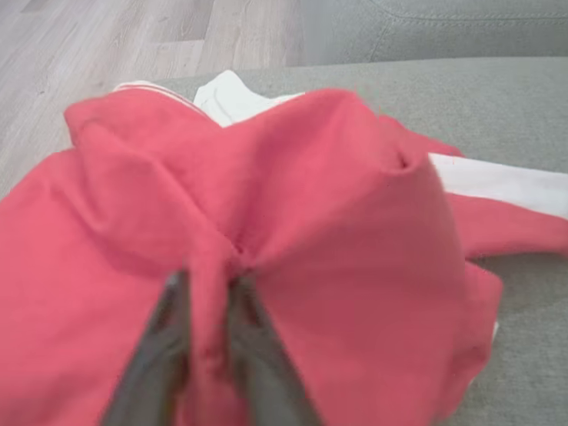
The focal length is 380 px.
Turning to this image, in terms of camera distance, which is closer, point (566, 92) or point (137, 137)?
point (137, 137)

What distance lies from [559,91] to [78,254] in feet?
0.961

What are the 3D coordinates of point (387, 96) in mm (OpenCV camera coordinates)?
(64, -74, 264)

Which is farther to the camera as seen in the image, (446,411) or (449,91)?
(449,91)

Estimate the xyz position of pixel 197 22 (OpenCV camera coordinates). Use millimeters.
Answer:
(-254, -562, 1128)

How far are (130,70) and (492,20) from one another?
848 mm

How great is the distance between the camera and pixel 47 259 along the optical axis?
93 mm

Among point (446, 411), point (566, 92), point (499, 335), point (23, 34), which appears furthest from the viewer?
point (23, 34)

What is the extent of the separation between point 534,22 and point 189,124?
1.459 ft

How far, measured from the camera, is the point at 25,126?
2.789 feet

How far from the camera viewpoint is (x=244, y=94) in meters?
0.210

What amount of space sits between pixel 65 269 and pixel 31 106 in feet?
3.444

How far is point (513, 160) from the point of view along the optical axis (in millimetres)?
223

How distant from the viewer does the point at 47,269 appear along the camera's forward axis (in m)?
0.091

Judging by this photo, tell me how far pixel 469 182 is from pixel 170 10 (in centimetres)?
126.0

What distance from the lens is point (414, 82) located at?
277 millimetres

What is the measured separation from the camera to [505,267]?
179 millimetres

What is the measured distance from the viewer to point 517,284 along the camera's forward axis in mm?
175

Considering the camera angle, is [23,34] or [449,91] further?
[23,34]

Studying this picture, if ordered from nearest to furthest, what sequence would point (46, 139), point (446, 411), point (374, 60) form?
point (446, 411)
point (374, 60)
point (46, 139)

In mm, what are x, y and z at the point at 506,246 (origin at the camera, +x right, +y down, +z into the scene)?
(82, 13, 157)

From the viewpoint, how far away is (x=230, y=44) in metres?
1.044
